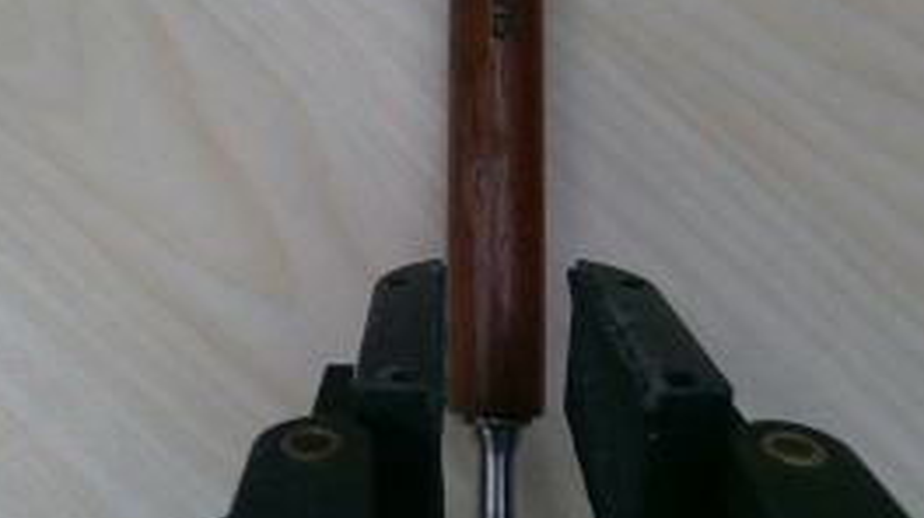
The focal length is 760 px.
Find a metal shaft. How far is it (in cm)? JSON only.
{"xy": [498, 432], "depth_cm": 11.1}
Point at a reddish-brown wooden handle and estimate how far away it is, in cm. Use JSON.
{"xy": [488, 281], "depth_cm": 11.2}
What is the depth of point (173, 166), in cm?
15.0
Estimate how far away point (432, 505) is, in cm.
7.6
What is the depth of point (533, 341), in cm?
11.1
